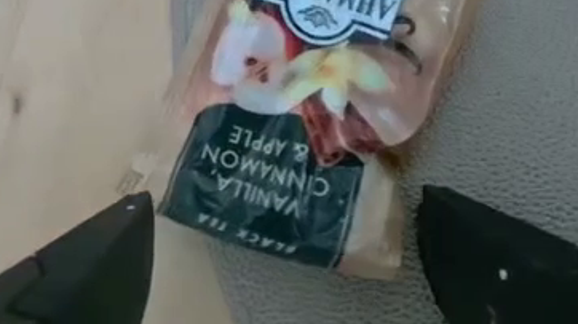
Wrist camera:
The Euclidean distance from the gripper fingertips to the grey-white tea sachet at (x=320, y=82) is 0.028 m.
